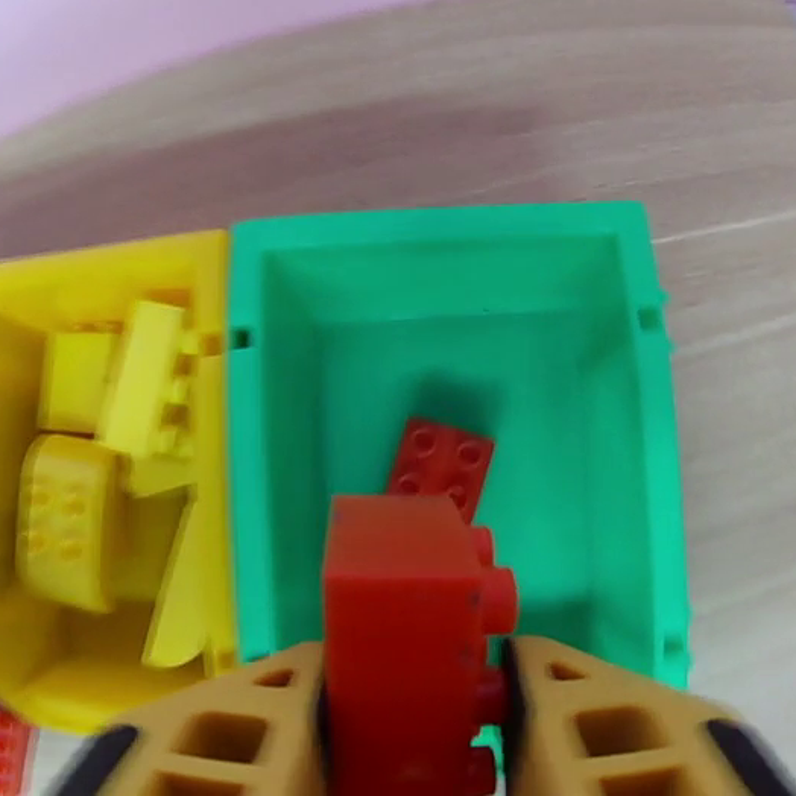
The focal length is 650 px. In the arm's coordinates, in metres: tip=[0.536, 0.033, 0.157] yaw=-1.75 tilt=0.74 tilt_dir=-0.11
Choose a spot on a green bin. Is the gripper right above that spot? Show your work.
Green bin: pixel (438, 224)
Where the gripper would land: (425, 667)
Gap right in the picture ≈ 0.002 m
Gap up in the picture ≈ 0.103 m
Picture right, in the arm's axes = (cos(yaw), sin(yaw)) = (cos(-1.75), sin(-1.75)) = (-0.178, -0.984)
Picture up, in the arm's axes = (-sin(yaw), cos(yaw)) = (0.984, -0.178)
Move = gap right * picture right + gap up * picture up = 0.002 * (-0.178, -0.984) + 0.103 * (0.984, -0.178) = (0.101, -0.020) m
Goal = tip + move = (0.536, 0.033) + (0.101, -0.020) = (0.637, 0.013) m
Distance to move = sqrt(0.101^2 + (-0.020)^2) = 0.103 m
Lined up (within 0.02 m)? 0.103 >= 0.02, so no
